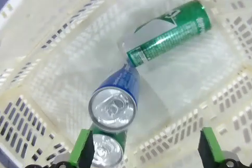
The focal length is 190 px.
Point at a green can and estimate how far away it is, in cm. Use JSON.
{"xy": [169, 33], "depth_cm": 24.9}
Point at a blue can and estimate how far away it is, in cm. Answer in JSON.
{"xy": [114, 98], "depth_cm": 18.9}
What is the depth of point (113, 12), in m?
0.294
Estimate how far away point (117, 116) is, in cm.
19.3
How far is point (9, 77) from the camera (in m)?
0.234
